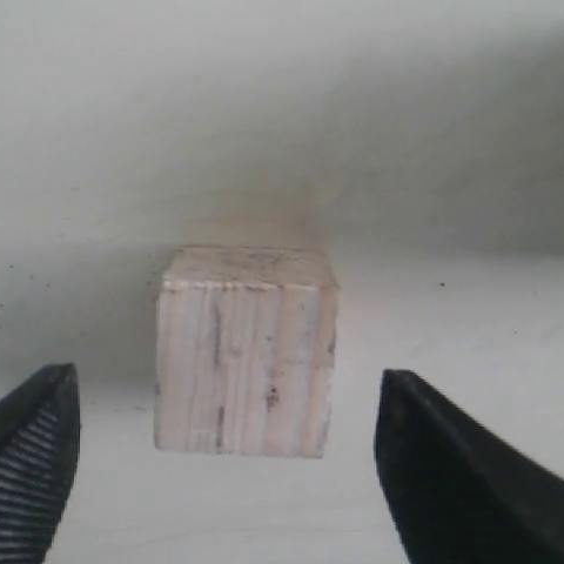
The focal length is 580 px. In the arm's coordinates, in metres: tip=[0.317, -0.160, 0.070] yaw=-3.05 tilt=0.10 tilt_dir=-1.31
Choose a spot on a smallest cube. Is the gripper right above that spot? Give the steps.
Smallest cube: pixel (247, 316)
Spot straight below the gripper: (236, 337)
Gap right in the picture ≈ 0.003 m
Gap up in the picture ≈ 0.006 m
Picture right, in the arm's axes = (cos(yaw), sin(yaw)) = (cos(-3.05), sin(-3.05)) = (-0.996, -0.091)
Picture up, in the arm's axes = (-sin(yaw), cos(yaw)) = (0.091, -0.996)
Move = gap right × picture right + gap up × picture up = 0.003 × (-0.996, -0.091) + 0.006 × (0.091, -0.996) = (-0.002, -0.006) m
New position = tip + move = (0.317, -0.160) + (-0.002, -0.006) = (0.315, -0.166) m
Length of the move = √((-0.002)² + (-0.006)²) = 0.006 m
Lined up (within 0.02 m)? 0.006 < 0.02, so yes
